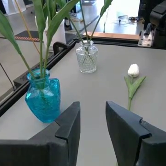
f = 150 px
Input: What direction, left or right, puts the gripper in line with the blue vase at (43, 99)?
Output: left
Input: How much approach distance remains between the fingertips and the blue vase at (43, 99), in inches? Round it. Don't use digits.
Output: seven inches
